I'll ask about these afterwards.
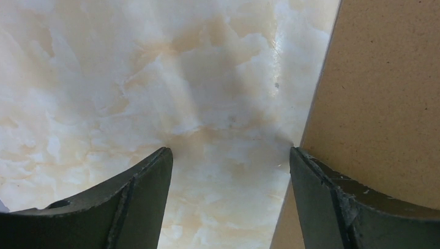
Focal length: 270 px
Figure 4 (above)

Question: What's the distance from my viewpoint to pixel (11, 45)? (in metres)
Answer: 0.137 m.

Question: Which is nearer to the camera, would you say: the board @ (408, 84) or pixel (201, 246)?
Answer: The board @ (408, 84).

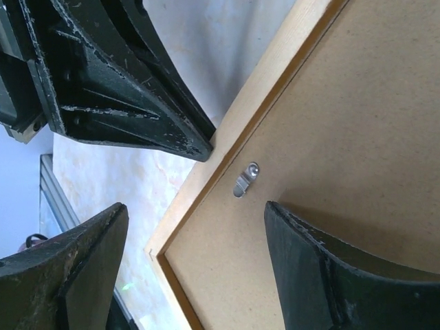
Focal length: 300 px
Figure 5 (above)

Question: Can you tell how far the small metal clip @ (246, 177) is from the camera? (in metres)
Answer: 0.162 m.

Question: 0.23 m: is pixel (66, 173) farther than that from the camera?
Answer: Yes.

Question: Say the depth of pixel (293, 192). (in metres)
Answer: 0.143 m.

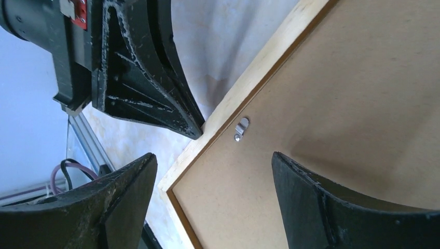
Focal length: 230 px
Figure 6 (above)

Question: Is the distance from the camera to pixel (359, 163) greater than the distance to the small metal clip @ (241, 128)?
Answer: No.

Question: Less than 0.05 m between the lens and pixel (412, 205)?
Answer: No.

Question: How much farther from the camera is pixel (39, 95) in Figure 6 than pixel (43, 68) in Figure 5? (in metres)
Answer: 0.343 m.

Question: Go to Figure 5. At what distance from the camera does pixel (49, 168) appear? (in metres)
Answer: 0.510 m.

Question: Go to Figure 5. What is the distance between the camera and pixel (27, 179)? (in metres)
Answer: 0.541 m.

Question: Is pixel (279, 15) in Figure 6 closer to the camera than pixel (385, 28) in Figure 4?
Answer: No.

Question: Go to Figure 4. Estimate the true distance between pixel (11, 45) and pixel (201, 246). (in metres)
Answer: 0.161 m.

